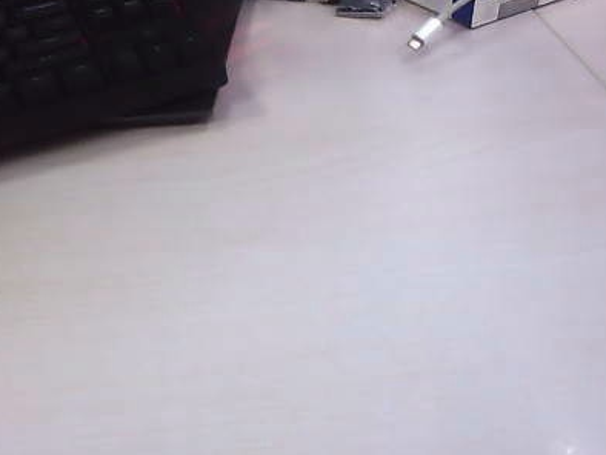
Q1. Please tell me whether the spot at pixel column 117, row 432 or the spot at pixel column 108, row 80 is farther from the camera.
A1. The spot at pixel column 108, row 80

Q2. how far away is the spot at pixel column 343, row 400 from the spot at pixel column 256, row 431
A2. 3.4 cm

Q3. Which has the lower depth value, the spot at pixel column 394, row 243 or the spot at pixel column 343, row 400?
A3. The spot at pixel column 343, row 400

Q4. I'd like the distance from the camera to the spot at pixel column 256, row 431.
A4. 24.5 cm

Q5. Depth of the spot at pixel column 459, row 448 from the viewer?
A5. 23.9 cm

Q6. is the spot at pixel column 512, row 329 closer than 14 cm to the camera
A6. Nope

